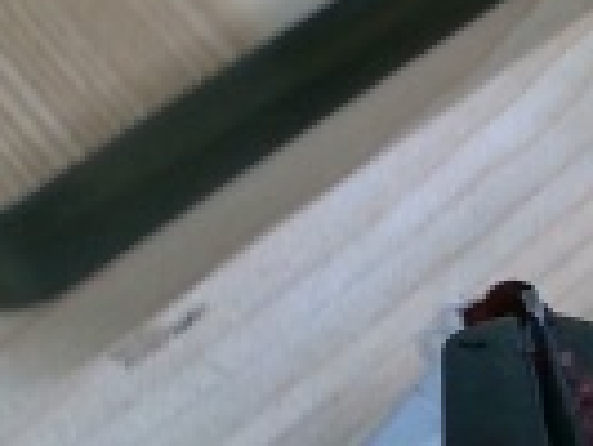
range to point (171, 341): 17.8cm
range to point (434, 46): 21.2cm
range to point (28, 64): 19.8cm
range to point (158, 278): 18.5cm
